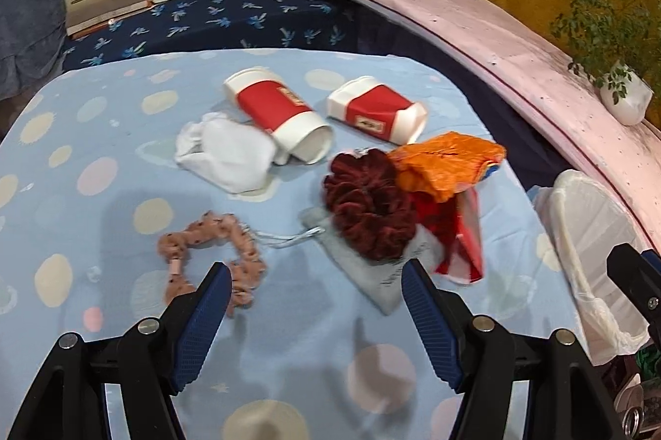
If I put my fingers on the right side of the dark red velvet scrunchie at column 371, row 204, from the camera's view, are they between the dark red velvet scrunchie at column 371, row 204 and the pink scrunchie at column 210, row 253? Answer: no
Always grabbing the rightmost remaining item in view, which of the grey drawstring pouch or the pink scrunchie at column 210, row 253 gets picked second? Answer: the pink scrunchie
